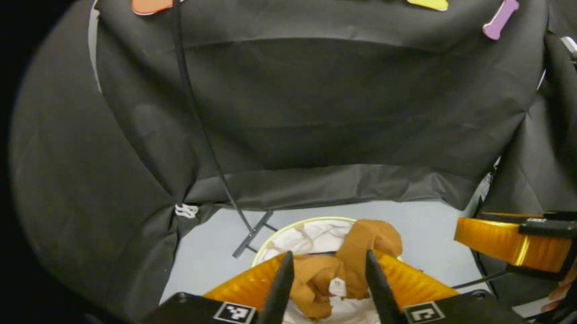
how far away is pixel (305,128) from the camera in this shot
Approx. 68.1 centimeters
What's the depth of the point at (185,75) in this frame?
Approx. 37.8 centimeters
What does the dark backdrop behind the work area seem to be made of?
It seems to be made of black fabric or soft sheeting.
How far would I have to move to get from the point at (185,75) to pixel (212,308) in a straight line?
Approx. 44.9 centimeters
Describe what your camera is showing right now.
My gripper's orange fingers are reaching towards a soft brown item in a round, pale-lined container on a light grey surface, with dark sheeting draped behind it.
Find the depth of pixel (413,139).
Approx. 68.7 centimeters
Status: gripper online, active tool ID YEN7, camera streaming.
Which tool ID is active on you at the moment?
YEN7
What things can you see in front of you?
I can see black sheeting, a black cable, a brown cloth-like item in a round container with a yellowish rim, a few colourful shapes along the top, and gripper parts with printed markers.
